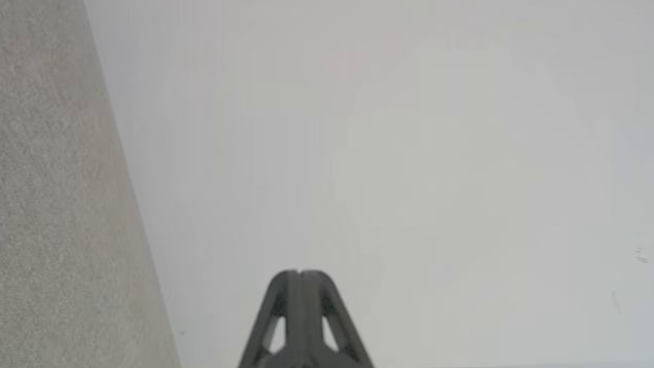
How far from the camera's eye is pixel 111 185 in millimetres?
369

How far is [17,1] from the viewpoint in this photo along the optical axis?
0.255m

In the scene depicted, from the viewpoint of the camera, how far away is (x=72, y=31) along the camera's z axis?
1.061 ft

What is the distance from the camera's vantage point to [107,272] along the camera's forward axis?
13.62 inches

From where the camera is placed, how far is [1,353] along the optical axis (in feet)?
0.702

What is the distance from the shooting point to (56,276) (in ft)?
0.883

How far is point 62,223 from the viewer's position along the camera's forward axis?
282 millimetres

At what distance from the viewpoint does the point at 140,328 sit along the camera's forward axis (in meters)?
0.413
